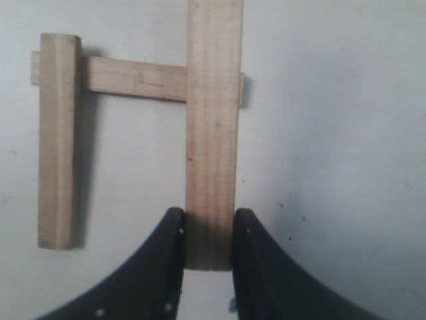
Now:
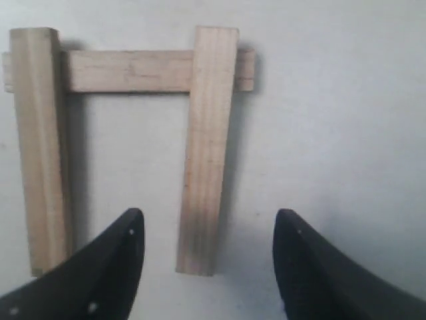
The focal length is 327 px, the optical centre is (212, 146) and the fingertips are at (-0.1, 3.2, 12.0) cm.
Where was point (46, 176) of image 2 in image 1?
[60, 159]
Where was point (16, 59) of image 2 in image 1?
[44, 58]
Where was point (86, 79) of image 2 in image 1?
[101, 80]
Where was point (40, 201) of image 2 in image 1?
[52, 181]
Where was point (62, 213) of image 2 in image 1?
[70, 193]
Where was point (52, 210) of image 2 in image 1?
[62, 190]
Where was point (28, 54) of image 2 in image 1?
[55, 55]
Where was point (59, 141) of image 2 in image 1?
[74, 130]
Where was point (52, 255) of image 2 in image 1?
[58, 229]
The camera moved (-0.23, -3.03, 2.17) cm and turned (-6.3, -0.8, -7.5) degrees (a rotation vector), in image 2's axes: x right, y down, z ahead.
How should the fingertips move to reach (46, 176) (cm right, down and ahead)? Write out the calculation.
Same point in image 1: (60, 159)
Lens distortion: small
With the camera's turn undone = (60, 159) rotated by (6.3, 0.8, 7.5) degrees = (67, 103)
Parallax in y = 103 − 176 = -73 px
Pixels from centre = 103 − 146 = -43 px
Depth = (focal length × move down − pixels from centre × move ahead) ÷ parallax = (327 × (-3.03) − (-43) × 2.17) ÷ (-73) = (-990.81 − (-93.31)) ÷ (-73) = -897.5 ÷ (-73) = 12.3 cm
Right of the camera = (x − centre x) × depth ÷ focal length = (46 − 212) × 12.3 ÷ 327 = -6.2 cm
Down from the camera = (y − centre y) × depth ÷ focal length = (176 − 146) × 12.3 ÷ 327 = 1.1 cm
From the fingertips = (right, down, depth) − fingertips = (-6.2, 1.1, 12.3) − (-0.1, 3.2, 12.0) = (-6.1, -2.1, 0.3) cm
Between the fingers? no
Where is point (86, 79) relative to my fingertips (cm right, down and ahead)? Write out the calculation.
Same point in image 1: (101, 80)
Lens distortion: small
With the camera's turn undone = (101, 80) rotated by (6.3, 0.8, 7.5) degrees = (115, 28)
Parallax in y = 28 − 79 = -51 px
Pixels from centre = 28 − 146 = -118 px
Depth = (focal length × move down − pixels from centre × move ahead) ÷ parallax = (327 × (-3.03) − (-118) × 2.17) ÷ (-51) = (-990.81 − (-256.06)) ÷ (-51) = -734.75 ÷ (-51) = 14.4 cm
Right of the camera = (x − centre x) × depth ÷ focal length = (86 − 212) × 14.4 ÷ 327 = -5.5 cm
Down from the camera = (y − centre y) × depth ÷ focal length = (79 − 146) × 14.4 ÷ 327 = -3.0 cm
From the fingertips = (right, down, depth) − fingertips = (-5.5, -3.0, 14.4) − (-0.1, 3.2, 12.0) = (-5.4, -6.2, 2.4) cm
Between the fingers? no
